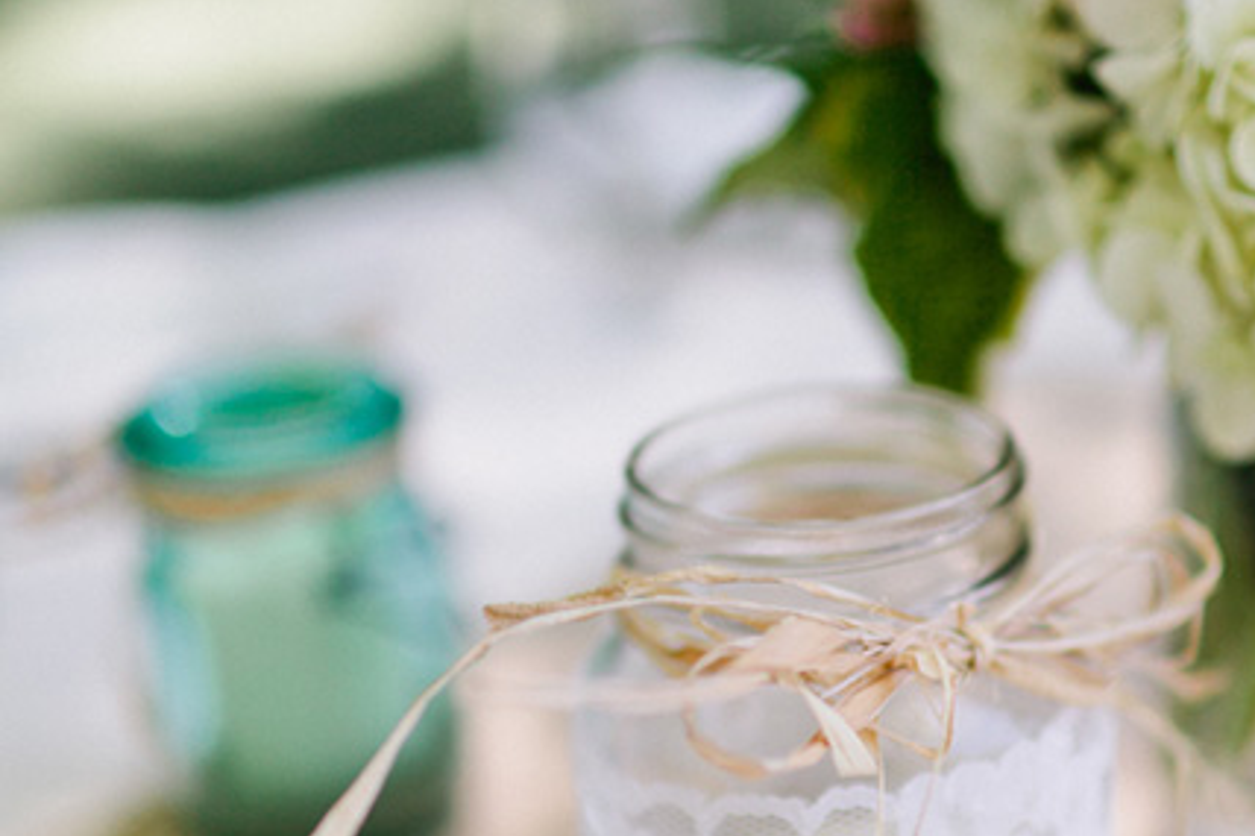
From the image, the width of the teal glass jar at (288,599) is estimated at 0.068 m.
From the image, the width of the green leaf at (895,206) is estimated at 0.048 m.
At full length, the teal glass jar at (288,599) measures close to 0.106 m.
